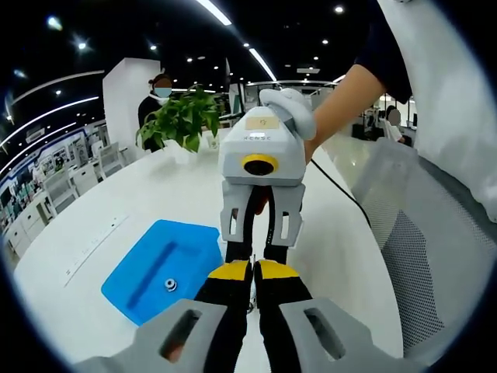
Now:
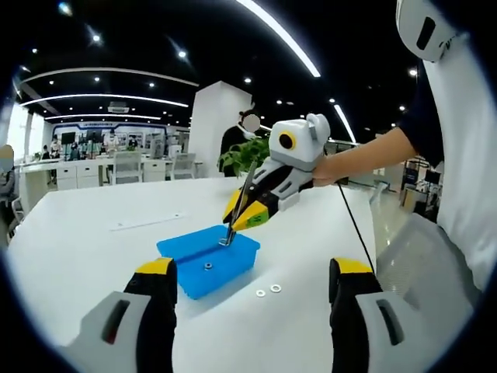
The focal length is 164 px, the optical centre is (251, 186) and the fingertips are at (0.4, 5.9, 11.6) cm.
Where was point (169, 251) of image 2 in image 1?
[120, 288]
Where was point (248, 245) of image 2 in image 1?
[204, 235]
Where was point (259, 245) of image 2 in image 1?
[218, 231]
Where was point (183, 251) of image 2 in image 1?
[135, 277]
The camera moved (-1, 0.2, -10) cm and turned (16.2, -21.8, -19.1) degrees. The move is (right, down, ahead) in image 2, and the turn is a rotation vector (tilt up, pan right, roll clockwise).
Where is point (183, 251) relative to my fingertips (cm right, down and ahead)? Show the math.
Same point in image 1: (135, 277)
Lens distortion: large, but it has little effect on this depth
Without the rotation = (135, 277) rotated by (-16.2, 21.8, 19.1) degrees = (172, 286)
Parallax in y = 286 - 251 = 35 px
Pixels from centre = 286 - 186 = 100 px
Depth = (focal length * move down - pixels from centre * move ahead) / parallax = (164 * 0.2 - 100 * (-10)) / 35 = (32.8 - (-1000)) / 35 = 1032.8 / 35 = 29.5 cm
Right of the camera: about -13.8 cm
Down from the camera: about 13.1 cm
From the fingertips = (right, down, depth) - fingertips = (-13.8, 13.1, 29.5) - (0.4, 5.9, 11.6) = (-14.2, 7.2, 17.9) cm
Would the fingertips close on that exact spot? no
